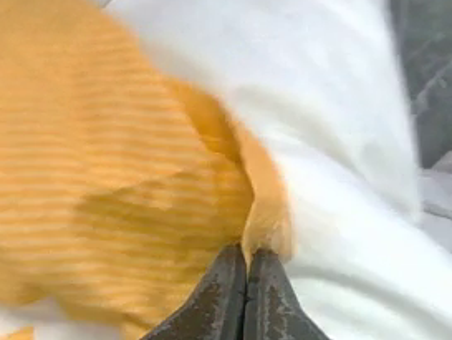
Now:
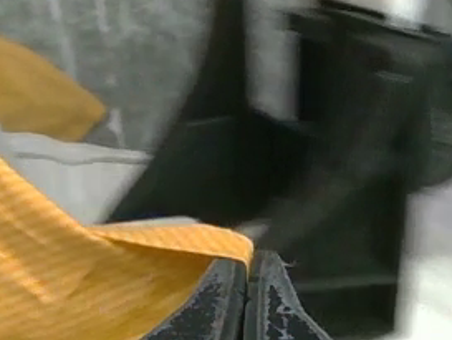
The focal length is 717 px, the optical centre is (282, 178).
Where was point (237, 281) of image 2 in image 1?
on the gripper
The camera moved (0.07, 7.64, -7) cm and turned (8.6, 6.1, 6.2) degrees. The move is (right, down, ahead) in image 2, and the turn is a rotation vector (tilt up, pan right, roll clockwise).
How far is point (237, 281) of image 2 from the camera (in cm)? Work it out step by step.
Match in image 1: it moves with the camera, so can't triangulate
Estimated depth ~ 12.3 cm
